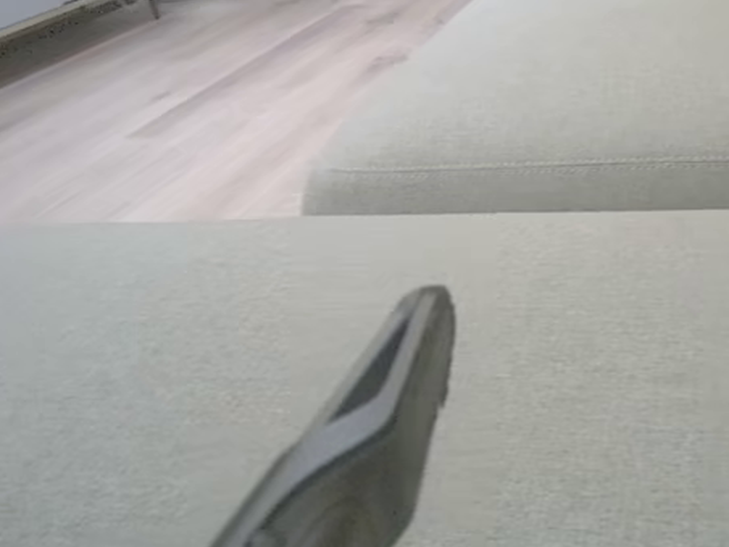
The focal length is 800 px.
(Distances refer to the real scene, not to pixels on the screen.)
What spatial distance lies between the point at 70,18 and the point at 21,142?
152.4cm

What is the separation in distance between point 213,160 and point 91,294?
131.6cm

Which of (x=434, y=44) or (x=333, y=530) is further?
(x=434, y=44)

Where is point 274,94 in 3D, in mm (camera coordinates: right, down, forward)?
(-221, -465, 2186)

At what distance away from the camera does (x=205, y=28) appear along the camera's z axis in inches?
120.19

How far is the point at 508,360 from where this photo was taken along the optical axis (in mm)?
365

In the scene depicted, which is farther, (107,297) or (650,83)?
(650,83)

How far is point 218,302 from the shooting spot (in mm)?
491

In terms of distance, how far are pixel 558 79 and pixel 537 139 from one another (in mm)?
96

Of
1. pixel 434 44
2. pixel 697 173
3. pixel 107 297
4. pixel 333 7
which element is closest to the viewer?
pixel 107 297

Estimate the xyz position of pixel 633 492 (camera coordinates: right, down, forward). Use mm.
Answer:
(96, 81, 280)

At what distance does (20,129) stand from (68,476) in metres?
2.119

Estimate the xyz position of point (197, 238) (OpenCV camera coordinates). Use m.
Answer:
(-0.109, -0.025, 0.597)

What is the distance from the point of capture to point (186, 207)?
165.0cm

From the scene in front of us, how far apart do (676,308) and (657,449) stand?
95 mm

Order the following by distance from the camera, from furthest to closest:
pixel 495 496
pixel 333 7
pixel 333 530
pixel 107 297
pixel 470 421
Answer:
pixel 333 7
pixel 107 297
pixel 470 421
pixel 495 496
pixel 333 530

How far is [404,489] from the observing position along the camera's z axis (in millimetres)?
88

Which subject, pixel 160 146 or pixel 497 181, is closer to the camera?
pixel 497 181

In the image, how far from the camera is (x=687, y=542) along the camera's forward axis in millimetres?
256

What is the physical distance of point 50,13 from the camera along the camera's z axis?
2906 millimetres

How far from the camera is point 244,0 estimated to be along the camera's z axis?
3400 millimetres

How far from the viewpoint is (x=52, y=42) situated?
324.2 cm

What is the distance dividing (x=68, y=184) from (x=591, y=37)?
4.379 feet
